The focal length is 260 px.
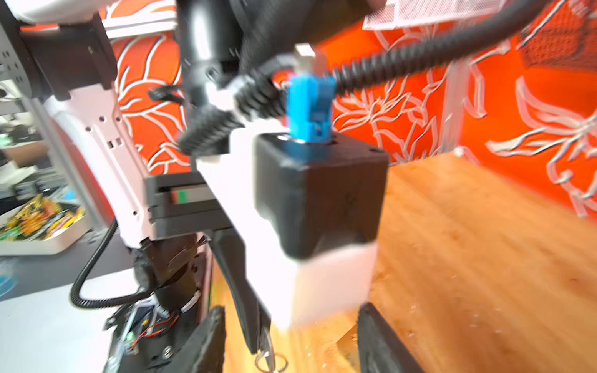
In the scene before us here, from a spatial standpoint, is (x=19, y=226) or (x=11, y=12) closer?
(x=11, y=12)

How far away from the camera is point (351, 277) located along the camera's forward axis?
0.075 meters

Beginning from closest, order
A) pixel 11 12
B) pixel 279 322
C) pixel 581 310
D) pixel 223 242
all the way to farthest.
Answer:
pixel 279 322 → pixel 223 242 → pixel 11 12 → pixel 581 310

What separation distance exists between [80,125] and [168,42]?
1.142 feet

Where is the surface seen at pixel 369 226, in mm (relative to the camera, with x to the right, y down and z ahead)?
(19, 10, 72)

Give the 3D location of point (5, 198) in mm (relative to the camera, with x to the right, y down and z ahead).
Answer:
(-1087, 39, 937)

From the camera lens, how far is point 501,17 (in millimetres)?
72

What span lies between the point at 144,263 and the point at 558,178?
2.636 ft

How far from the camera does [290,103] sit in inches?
2.81

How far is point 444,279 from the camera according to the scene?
43.5cm

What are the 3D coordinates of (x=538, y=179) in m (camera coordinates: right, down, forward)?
(0.548, -0.016, 0.604)

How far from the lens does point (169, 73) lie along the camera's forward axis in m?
0.576

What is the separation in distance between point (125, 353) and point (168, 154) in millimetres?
414

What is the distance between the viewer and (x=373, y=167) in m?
0.065

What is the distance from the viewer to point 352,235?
0.070 metres

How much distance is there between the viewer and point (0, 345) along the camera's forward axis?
0.423 meters

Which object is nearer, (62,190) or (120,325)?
(120,325)

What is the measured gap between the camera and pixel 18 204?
930 millimetres

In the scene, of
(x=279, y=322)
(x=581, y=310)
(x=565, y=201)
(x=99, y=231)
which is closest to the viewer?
(x=279, y=322)

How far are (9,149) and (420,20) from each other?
4.781 ft

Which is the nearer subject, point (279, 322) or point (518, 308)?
point (279, 322)

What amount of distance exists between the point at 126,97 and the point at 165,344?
1.617ft

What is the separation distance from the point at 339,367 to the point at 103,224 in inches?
25.51
